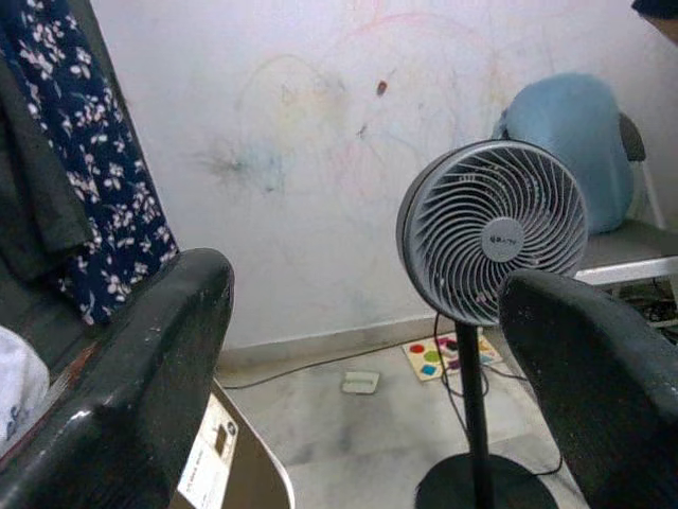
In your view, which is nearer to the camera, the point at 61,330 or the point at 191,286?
the point at 191,286

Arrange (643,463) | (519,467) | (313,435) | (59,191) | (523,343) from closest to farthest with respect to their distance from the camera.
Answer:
1. (643,463)
2. (523,343)
3. (59,191)
4. (519,467)
5. (313,435)

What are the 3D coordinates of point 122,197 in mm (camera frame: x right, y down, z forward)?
(-518, -135, 1019)

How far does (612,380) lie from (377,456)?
1.124 metres

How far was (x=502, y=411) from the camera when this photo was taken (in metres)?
1.135

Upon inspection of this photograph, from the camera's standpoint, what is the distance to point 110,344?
0.203 ft

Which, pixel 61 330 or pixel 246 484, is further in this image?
pixel 61 330

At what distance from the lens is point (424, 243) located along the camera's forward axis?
0.585 meters

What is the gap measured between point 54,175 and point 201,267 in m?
0.822

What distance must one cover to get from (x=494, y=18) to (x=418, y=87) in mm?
268

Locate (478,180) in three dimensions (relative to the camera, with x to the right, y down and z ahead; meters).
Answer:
(0.183, -0.099, 0.579)

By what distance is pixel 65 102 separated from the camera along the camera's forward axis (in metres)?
0.891

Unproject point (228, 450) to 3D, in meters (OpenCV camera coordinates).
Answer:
(-0.098, 0.168, 0.372)

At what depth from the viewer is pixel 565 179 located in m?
0.592

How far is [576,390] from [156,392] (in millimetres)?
69

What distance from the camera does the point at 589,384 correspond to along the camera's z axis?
7.2 centimetres

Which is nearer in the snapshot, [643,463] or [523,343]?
[643,463]

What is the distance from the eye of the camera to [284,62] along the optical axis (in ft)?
3.970

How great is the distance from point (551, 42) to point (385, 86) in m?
0.482

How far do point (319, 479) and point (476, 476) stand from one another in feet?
1.264

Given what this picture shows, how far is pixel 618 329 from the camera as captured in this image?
2.70 inches

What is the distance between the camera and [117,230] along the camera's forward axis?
3.290 feet

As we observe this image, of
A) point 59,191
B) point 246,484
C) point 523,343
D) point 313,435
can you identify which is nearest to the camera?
point 523,343
